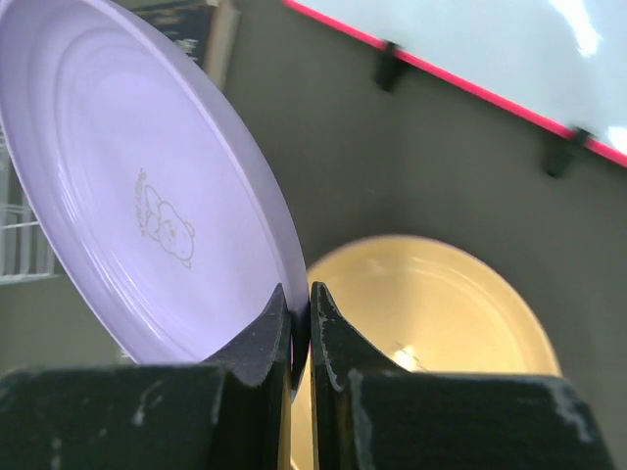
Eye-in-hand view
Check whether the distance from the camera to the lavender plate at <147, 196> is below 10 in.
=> Yes.
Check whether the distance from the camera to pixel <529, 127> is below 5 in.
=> No.
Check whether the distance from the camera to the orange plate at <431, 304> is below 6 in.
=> No.
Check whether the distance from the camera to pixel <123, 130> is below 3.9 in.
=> No.
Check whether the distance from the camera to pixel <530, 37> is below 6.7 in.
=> No.
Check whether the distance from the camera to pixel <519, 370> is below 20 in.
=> Yes.
